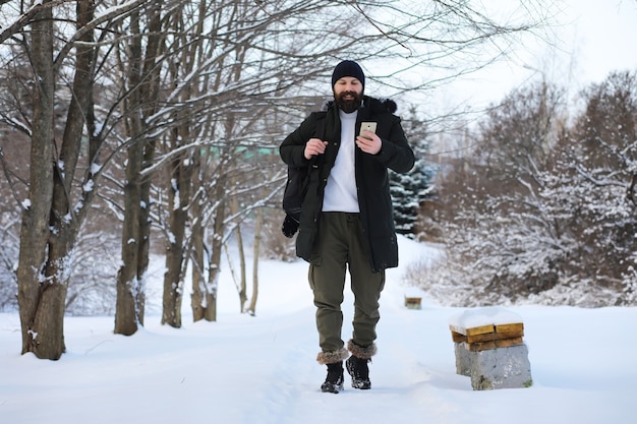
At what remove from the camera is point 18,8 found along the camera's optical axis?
4910mm

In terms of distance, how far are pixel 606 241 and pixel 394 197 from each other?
733 inches

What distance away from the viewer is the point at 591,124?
17484mm

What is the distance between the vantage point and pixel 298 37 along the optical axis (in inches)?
263

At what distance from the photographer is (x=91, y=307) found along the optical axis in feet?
71.5

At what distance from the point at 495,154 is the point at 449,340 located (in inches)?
646

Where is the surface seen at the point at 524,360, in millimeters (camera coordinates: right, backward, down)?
(1052, -3152, 758)

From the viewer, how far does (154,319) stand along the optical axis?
15984mm

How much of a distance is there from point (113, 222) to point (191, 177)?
892cm

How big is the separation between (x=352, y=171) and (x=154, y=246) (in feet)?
82.8

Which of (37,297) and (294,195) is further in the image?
(37,297)

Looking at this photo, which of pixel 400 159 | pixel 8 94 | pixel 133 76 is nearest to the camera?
pixel 400 159

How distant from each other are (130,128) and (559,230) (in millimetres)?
15153

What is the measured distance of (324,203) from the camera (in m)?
3.35

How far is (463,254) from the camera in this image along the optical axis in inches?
845

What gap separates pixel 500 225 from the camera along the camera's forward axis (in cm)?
2064

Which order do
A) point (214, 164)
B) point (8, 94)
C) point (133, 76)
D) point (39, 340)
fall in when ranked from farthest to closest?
1. point (214, 164)
2. point (133, 76)
3. point (8, 94)
4. point (39, 340)

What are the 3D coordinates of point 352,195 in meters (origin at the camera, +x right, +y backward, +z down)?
(0.18, -3.33, -0.09)

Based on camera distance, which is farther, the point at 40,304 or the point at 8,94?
the point at 8,94

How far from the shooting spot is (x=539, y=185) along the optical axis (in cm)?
1998

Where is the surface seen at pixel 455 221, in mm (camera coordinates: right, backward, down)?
(5153, -23250, 345)

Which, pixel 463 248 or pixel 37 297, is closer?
pixel 37 297

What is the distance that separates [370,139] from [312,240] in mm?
610
